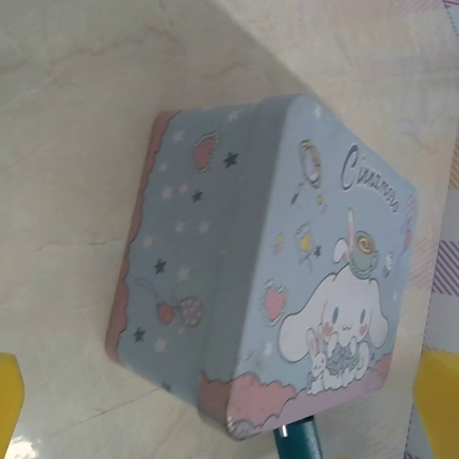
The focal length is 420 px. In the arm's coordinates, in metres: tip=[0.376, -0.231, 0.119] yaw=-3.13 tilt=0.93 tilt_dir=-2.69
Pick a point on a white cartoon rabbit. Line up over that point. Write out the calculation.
White cartoon rabbit: at (316, 343)
Going straight down, the gripper lands at: (13, 295)
Error right in the picture ≈ 0.096 m
Error up in the picture ≈ -0.029 m
Picture right, in the arm's axes = (cos(yaw), sin(yaw)) = (cos(-3.13), sin(-3.13)) = (-1.000, -0.012)
Picture up, in the arm's axes = (-sin(yaw), cos(yaw)) = (0.012, -1.000)
Move = error right * picture right + error up * picture up = 0.096 * (-1.000, -0.012) + (-0.029) * (0.012, -1.000) = (-0.096, 0.028) m
Target = tip + move = (0.376, -0.231) + (-0.096, 0.028) = (0.280, -0.203) m
Length of the move = sqrt((-0.096)^2 + 0.028^2) = 0.100 m
Lined up before the move (within 0.02 m)? 0.100 >= 0.02, so no
